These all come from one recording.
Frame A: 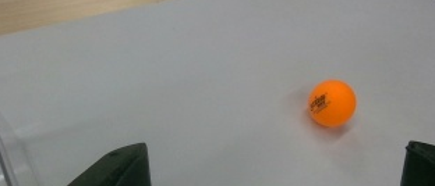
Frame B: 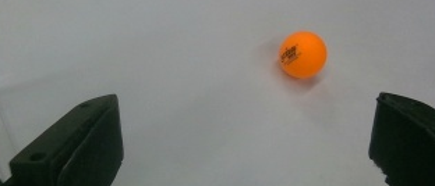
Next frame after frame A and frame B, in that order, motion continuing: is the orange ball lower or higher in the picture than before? Higher
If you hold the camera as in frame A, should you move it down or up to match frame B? Down
